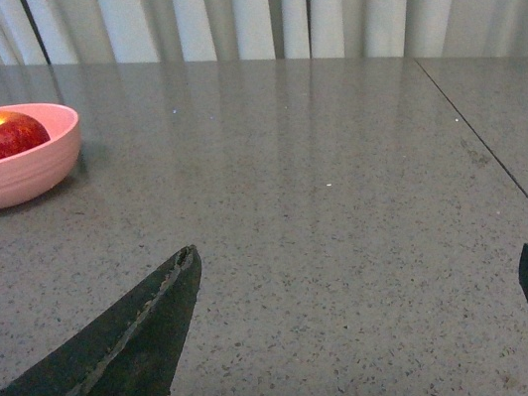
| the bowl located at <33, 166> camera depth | 12 inches |
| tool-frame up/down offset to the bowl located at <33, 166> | 3 inches down |
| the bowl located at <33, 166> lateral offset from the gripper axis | 9 inches left |
